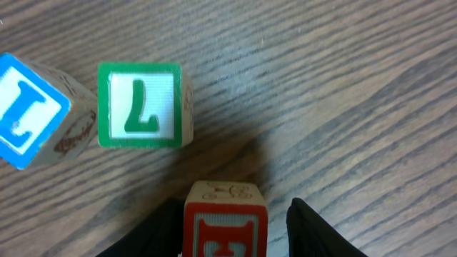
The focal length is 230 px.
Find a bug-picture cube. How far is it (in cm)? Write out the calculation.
Position in the image: (226, 213)
Endpoints: (184, 219), (267, 219)
Size in the image = 267 - 184 = 83 px
Physical size ≈ 2.7 cm
Distance from the camera = focal length * physical size / size in the image = 230 * 2.7 / 83 = 7.5 cm
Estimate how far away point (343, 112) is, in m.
0.11
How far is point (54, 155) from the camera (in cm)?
9.0
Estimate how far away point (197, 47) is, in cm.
11.1
